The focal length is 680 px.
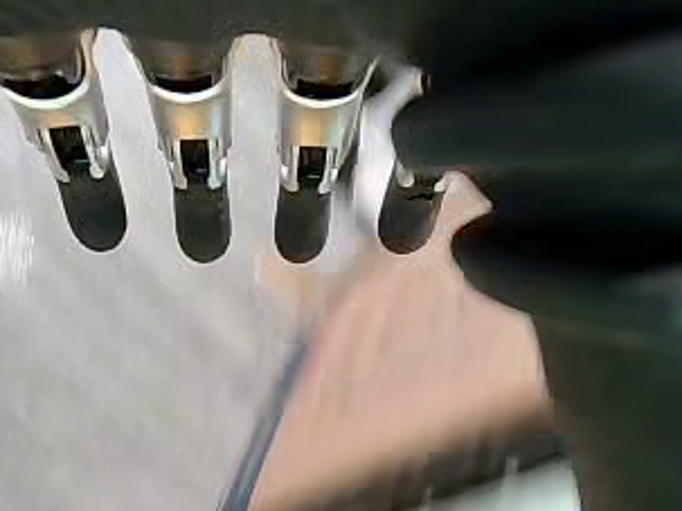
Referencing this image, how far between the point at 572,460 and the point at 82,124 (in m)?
0.11

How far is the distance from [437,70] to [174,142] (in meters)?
0.10

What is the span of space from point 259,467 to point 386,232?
0.69 m

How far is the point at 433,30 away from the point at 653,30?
0.02 m

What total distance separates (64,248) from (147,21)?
0.80 meters

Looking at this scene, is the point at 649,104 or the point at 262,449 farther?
the point at 262,449

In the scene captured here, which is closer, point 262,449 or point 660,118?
point 660,118

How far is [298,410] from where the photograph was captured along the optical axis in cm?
85.3

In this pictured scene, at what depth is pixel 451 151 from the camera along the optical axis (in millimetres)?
69

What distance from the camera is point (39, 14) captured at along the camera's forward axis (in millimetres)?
85

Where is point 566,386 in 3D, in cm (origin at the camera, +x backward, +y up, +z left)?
(-6.9, -1.3, -2.2)

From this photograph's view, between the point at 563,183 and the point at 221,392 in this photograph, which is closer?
the point at 563,183

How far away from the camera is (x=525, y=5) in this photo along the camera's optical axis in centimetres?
5.8

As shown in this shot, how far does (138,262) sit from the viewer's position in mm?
907

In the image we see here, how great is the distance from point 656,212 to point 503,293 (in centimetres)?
1.6

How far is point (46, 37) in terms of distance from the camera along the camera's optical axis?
0.10m

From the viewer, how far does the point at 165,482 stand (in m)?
0.73

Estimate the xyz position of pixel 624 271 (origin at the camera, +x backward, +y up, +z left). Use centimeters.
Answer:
(-5.8, -0.2, -2.3)

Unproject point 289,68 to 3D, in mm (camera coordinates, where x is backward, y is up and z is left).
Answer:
(-134, 34, 10)

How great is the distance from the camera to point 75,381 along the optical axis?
0.72 metres

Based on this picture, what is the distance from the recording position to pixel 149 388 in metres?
0.79
